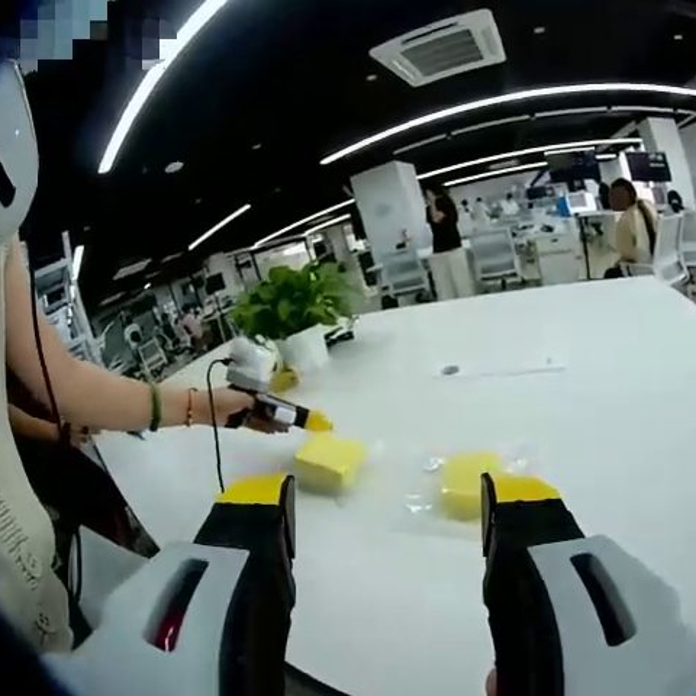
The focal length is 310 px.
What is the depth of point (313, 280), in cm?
85.4
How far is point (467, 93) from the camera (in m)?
2.81
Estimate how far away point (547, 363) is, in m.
0.56
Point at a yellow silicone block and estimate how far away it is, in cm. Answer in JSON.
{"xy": [329, 460], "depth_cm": 41.5}
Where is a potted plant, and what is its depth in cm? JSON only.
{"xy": [287, 311], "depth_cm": 75.4}
